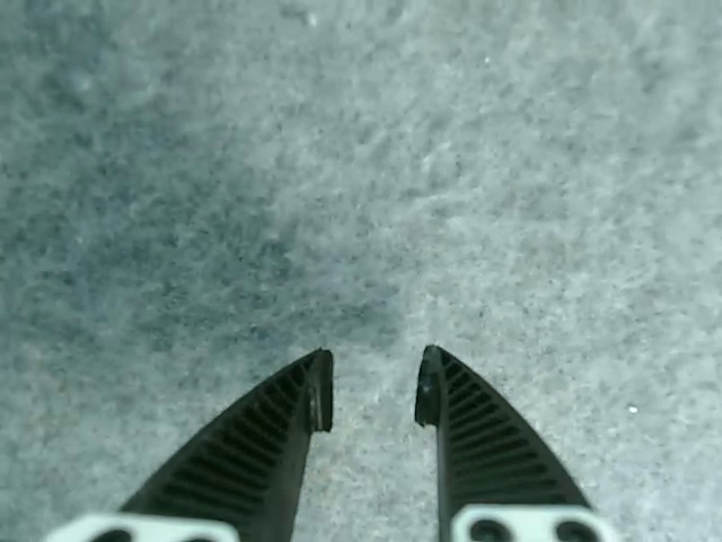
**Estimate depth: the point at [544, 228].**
0.132 m.

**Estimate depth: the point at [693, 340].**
0.136 m.

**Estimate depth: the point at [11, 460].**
0.141 m.

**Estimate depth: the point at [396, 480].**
0.142 m.

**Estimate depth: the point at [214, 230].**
0.131 m.

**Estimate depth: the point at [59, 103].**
0.127 m.

